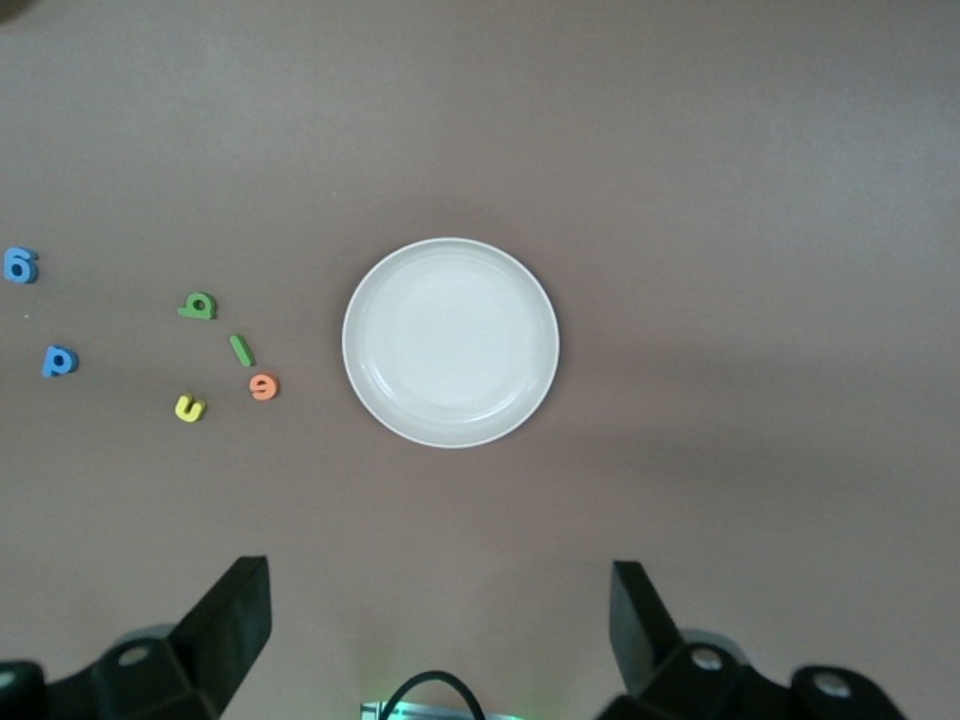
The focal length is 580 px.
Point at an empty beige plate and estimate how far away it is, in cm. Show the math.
Position in the image: (450, 342)
Opposite edges: (341, 342), (560, 342)
Size in pixels = 560 - 341 = 219 px
Real size: about 20.4 cm
Distance = focal length * real size / size in pixels = 580 * 20.4 / 219 = 54.0 cm
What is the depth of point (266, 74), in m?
0.502
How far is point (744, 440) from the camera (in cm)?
57.5
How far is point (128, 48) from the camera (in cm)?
50.1
